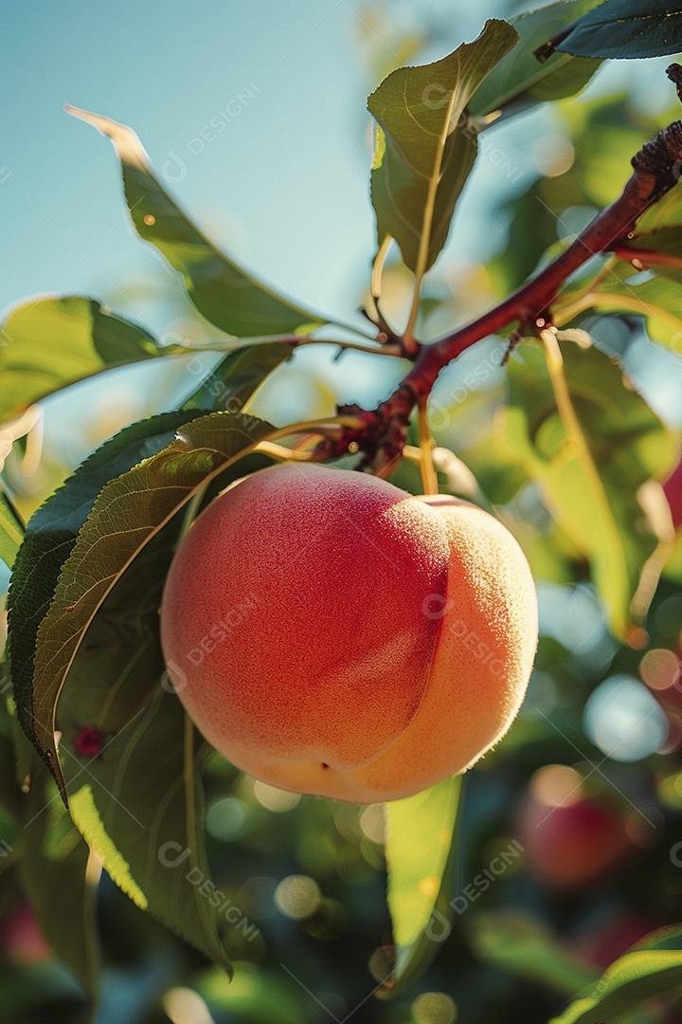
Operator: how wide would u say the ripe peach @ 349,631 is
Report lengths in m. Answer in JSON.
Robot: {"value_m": 0.069}
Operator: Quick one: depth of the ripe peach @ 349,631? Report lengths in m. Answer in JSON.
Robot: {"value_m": 0.286}
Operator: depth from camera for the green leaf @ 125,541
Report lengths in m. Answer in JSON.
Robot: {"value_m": 0.286}
